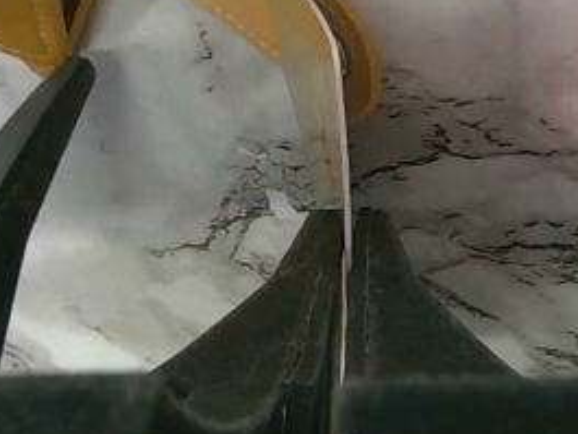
Operator: How far does the point at <195, 223> lie from the point of view of this shot?
Robot: about 195 mm
Operator: Could you estimate how far the point at <446, 186> is from the camera?
Robot: about 153 mm
Operator: Estimate depth: the point at <358, 42>.
Robot: about 147 mm
Operator: Give me the depth of the point at <304, 22>.
Robot: about 146 mm
Operator: Estimate the distance from the camera to the point at <520, 11>.
Robot: about 128 mm
Operator: For this image, determine the depth of the point at <347, 155>.
Robot: about 158 mm
Operator: What's the spatial distance between the point at <195, 223> and the point at <520, 11>?
Robot: about 93 mm
